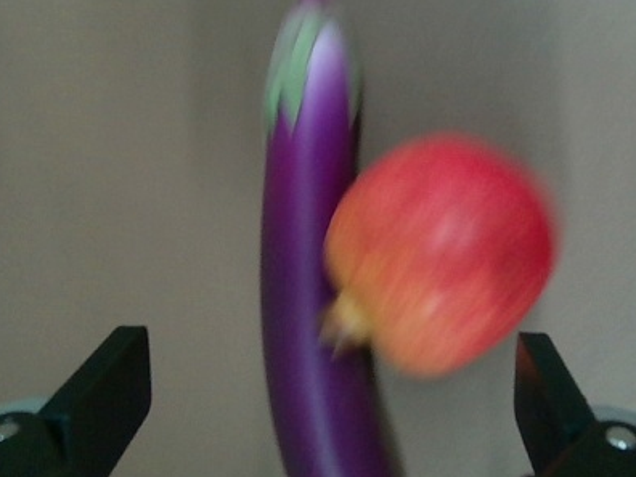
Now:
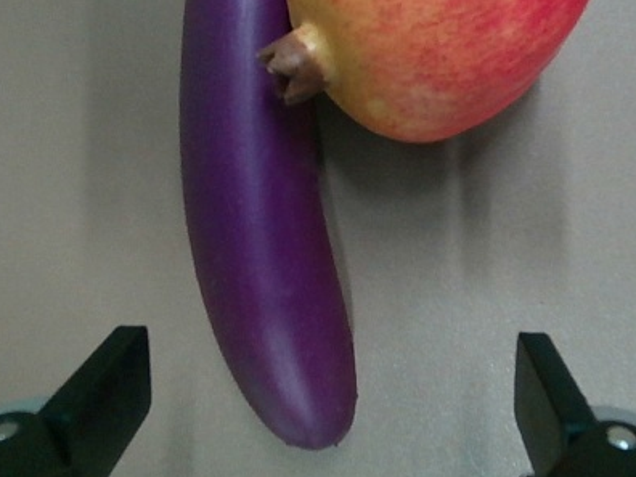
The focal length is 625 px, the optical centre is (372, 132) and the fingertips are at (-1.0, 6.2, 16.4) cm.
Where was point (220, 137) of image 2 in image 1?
[291, 370]
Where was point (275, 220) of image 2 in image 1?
[334, 424]
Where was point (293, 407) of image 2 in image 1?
out of view
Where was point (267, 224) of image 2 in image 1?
[328, 428]
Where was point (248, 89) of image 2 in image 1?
[308, 336]
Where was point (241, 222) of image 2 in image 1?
[310, 429]
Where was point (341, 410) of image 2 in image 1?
out of view
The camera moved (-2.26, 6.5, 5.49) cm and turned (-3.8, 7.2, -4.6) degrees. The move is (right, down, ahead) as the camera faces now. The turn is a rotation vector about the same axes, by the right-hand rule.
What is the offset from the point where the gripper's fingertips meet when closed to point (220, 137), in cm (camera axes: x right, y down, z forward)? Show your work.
Same point in image 1: (291, 370)
Lens distortion: small
Corrected for the turn = (291, 370) rotated by (3.8, -7.2, 4.6) degrees = (195, 319)
Disparity in y = 319 - 137 = 182 px
Pixels from centre = 319 - 132 = 187 px
Depth = (focal length × move down - pixels from centre × move ahead) / disparity = (625 × 6.5 - 187 × 5.49) / 182 = (4062.5 - 1026.63) / 182 = 3035.87 / 182 = 16.7 cm
Right of the camera = (x - centre x) × depth / focal length = (220 - 372) × 16.7 / 625 = -4.1 cm
Down from the camera = (y - centre y) × depth / focal length = (137 - 132) × 16.7 / 625 = 0.1 cm
From the fingertips = (right, down, depth) - fingertips = (-4.1, 0.1, 16.7) - (-1.0, 6.2, 16.4) = (-3.1, -6.1, 0.3) cm
Is that point where the fingertips would close? no
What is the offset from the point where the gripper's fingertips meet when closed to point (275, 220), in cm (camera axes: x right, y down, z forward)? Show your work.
Same point in image 1: (334, 424)
Lens distortion: small
Corrected for the turn = (334, 424) rotated by (3.8, -7.2, 4.6) degrees = (235, 373)
Disparity in y = 373 - 220 = 153 px
Pixels from centre = 373 - 132 = 241 px
Depth = (focal length × move down - pixels from centre × move ahead) / disparity = (625 × 6.5 - 241 × 5.49) / 153 = (4062.5 - 1323.09) / 153 = 2739.41 / 153 = 17.9 cm
Right of the camera = (x - centre x) × depth / focal length = (275 - 372) × 17.9 / 625 = -2.8 cm
Down from the camera = (y - centre y) × depth / focal length = (220 - 132) × 17.9 / 625 = 2.5 cm
From the fingertips = (right, down, depth) - fingertips = (-2.8, 2.5, 17.9) - (-1.0, 6.2, 16.4) = (-1.8, -3.7, 1.5) cm
Is that point where the fingertips would close? no
